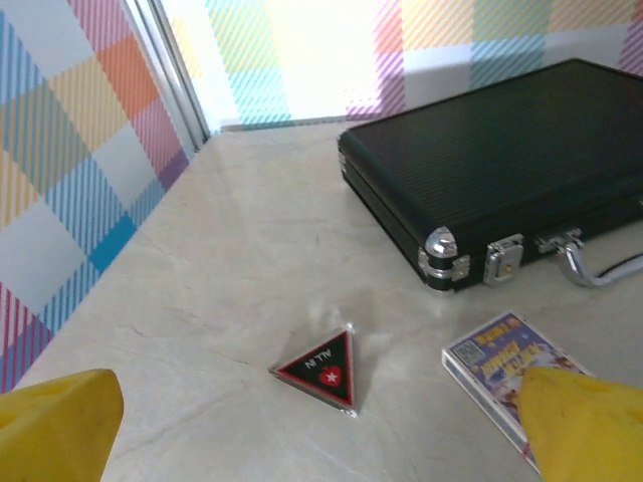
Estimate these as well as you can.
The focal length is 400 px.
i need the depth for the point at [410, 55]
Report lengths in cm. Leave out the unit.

52.8

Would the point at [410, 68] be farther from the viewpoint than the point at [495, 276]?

Yep.

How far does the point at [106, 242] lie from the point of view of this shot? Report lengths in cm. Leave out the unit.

49.0

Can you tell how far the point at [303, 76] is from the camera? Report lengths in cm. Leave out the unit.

57.8

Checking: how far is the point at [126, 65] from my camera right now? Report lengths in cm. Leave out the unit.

52.6

